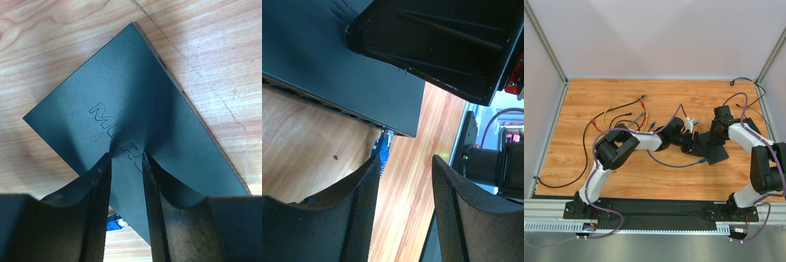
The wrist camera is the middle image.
Find the depth of the blue plug at (383,148). I need it in cm.
17.2
Straight-line distance, the blue plug at (383,148) to the box at (310,54), in cm?
9.1
Could you estimate how far the box at (310,54) is from the camera, in cm?
10.4
Checking: how far is pixel (346,136) from pixel (406,112), in cm?
5.2
Please tell me the depth of pixel (345,250) as seen from the camera. I need it in cm.
6.9
